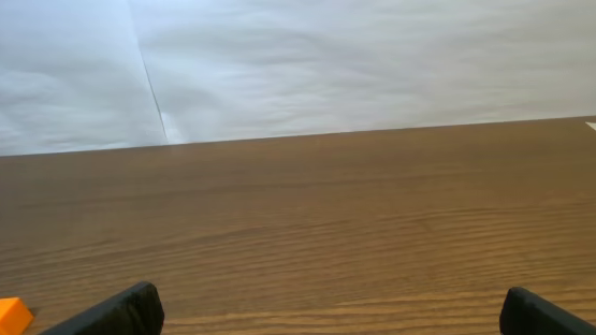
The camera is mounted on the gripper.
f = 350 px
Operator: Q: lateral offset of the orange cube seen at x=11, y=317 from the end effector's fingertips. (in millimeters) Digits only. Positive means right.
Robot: -271
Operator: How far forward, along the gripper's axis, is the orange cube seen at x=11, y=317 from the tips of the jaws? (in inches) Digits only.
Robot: 3.9
